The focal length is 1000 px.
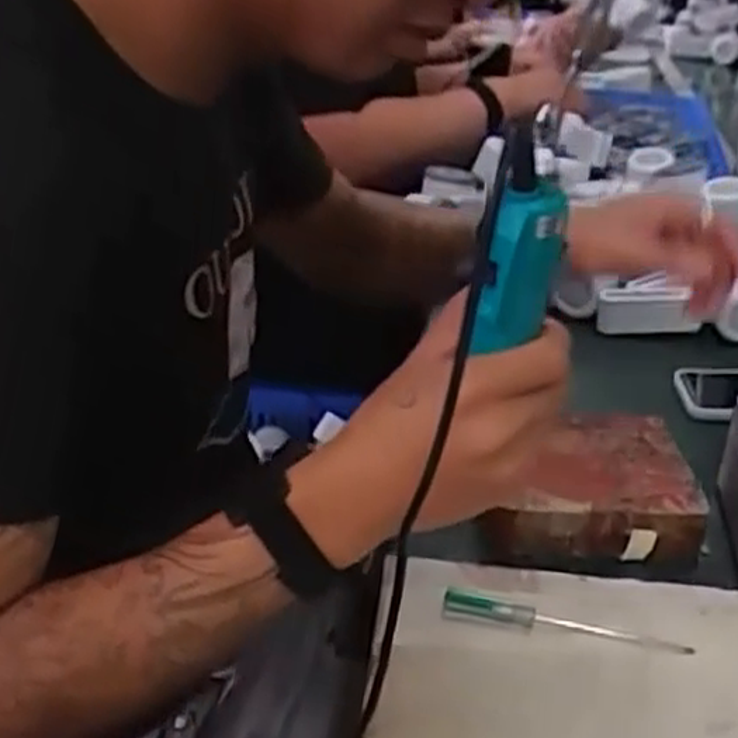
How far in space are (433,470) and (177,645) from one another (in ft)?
0.495

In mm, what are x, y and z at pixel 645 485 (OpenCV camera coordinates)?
(186, 78, 654)

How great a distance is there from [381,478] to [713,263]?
1.027 feet

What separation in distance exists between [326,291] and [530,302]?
460 millimetres

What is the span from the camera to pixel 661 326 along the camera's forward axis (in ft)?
3.024

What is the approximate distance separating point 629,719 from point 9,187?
46.1cm

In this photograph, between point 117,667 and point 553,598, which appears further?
point 553,598

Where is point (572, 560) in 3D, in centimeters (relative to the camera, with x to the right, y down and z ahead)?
(13.6, 12.7, 65.0)

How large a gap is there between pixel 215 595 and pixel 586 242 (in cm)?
37.0

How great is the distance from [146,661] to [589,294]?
584 mm

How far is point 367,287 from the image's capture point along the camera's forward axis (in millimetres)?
873

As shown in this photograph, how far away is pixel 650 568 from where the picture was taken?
647 millimetres

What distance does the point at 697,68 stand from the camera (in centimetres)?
182.7

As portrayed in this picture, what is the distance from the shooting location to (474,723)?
52.4 centimetres

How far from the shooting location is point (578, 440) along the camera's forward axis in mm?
691

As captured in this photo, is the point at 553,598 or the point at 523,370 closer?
the point at 523,370

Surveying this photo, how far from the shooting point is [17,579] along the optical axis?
0.481 meters

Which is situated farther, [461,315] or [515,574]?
[515,574]

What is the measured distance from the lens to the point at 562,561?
651 millimetres

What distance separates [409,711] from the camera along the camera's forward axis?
529 mm

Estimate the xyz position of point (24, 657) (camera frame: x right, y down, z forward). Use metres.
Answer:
(-0.158, 0.133, 0.463)
